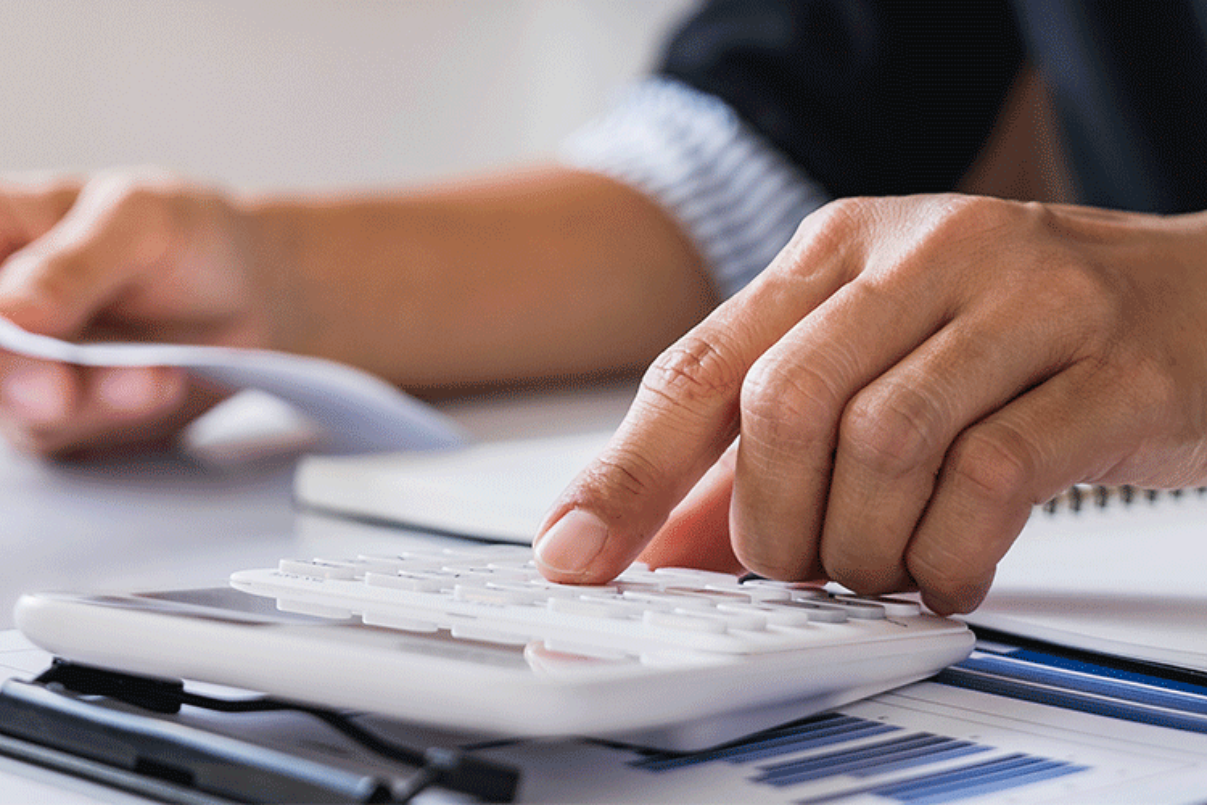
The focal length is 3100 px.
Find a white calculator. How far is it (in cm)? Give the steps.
Position in the image: (510, 641)
Endpoints: (16, 617), (959, 656)
Apparent span = sqrt((959 - 16)^2 + (656 - 617)^2) = 944 px
Actual span ≈ 17.4 cm
Depth = focal length * actual span / apparent span = 3100 * 17.4 / 944 = 57.1 cm
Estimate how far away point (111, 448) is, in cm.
99.4
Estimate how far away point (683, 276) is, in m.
1.207
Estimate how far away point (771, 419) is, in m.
0.636
